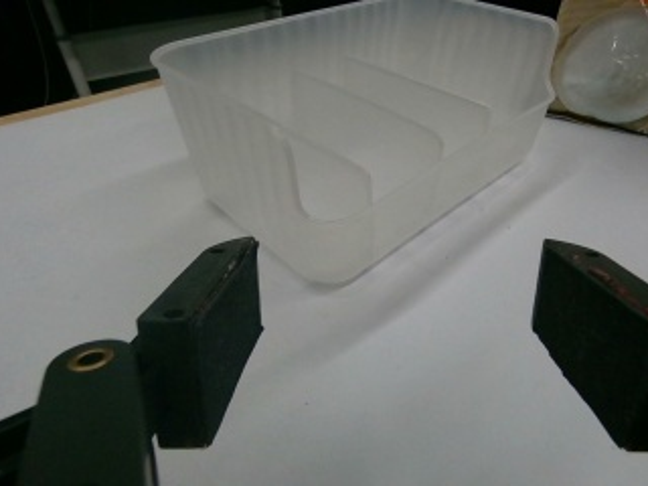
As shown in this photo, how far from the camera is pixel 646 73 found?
1.088ft

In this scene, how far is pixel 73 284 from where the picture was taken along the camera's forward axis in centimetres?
23.5

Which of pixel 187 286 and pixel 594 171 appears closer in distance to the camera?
pixel 187 286

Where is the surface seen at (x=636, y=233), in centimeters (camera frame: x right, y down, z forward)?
(19.6, -0.6, 26.0)

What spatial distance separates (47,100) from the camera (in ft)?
5.578

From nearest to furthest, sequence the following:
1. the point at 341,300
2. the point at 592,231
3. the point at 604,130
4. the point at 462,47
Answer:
the point at 341,300, the point at 592,231, the point at 462,47, the point at 604,130

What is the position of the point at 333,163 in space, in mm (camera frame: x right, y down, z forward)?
(5, -40, 217)

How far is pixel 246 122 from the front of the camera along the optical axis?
0.188m

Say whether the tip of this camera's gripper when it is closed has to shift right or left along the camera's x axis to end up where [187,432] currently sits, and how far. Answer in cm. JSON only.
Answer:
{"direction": "left", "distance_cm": 4.1}

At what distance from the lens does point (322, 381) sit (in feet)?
0.621

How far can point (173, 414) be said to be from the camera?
0.236ft

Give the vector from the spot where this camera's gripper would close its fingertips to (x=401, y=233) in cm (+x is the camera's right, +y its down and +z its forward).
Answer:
(2.4, -1.1, 12.6)

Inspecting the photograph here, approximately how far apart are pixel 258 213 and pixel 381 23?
0.661 feet

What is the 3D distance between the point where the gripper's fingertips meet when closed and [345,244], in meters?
0.095

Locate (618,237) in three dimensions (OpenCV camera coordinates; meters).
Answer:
(0.182, -0.003, 0.257)

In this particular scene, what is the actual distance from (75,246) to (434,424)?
0.706 ft

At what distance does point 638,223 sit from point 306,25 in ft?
0.828

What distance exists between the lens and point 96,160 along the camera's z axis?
32.6cm

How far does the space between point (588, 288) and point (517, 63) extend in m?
0.281

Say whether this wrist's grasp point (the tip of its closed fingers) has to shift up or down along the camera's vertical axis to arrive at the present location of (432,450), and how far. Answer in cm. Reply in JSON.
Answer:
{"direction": "down", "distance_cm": 7.3}

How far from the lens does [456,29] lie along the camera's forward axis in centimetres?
32.9

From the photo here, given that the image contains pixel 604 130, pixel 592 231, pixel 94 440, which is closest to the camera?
pixel 94 440

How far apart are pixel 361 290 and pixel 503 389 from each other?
0.082 metres

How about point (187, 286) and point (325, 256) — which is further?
point (325, 256)

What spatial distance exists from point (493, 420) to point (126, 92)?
1.361 ft

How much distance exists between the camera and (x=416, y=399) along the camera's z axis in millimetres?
181

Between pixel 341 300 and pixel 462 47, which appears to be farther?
pixel 462 47
